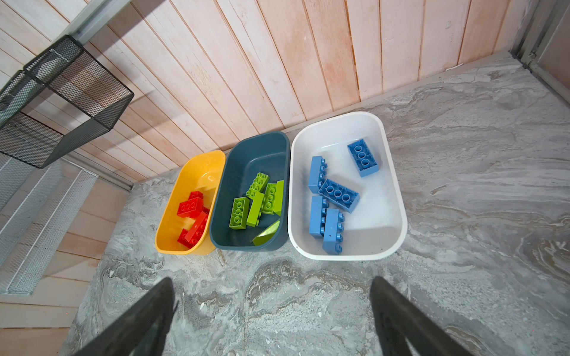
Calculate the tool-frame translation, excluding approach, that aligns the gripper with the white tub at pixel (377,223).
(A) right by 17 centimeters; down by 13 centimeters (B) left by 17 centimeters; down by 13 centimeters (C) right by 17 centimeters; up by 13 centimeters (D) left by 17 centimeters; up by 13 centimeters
A
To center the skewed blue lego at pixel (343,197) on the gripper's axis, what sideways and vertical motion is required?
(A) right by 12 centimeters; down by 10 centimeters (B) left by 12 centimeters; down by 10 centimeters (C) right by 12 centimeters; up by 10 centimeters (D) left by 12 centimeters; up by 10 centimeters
A
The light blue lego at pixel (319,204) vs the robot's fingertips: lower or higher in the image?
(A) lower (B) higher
B
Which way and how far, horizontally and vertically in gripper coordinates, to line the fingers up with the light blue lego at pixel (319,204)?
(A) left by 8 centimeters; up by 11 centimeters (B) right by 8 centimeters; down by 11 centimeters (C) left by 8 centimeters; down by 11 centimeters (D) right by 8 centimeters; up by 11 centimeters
B
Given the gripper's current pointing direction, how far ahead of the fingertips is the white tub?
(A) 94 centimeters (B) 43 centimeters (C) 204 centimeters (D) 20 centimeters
D
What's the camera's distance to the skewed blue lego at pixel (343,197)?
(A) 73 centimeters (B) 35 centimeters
B
